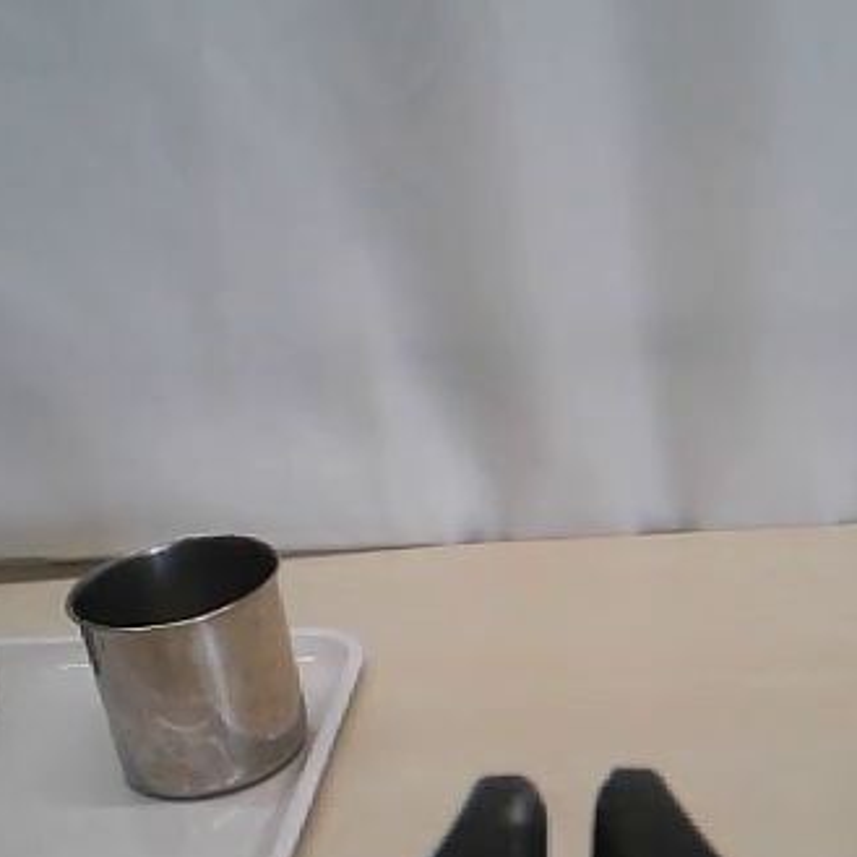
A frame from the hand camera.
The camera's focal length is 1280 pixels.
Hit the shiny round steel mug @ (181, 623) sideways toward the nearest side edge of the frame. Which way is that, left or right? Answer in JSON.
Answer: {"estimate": "left"}
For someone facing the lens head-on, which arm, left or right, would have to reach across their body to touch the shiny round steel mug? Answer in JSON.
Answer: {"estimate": "left"}
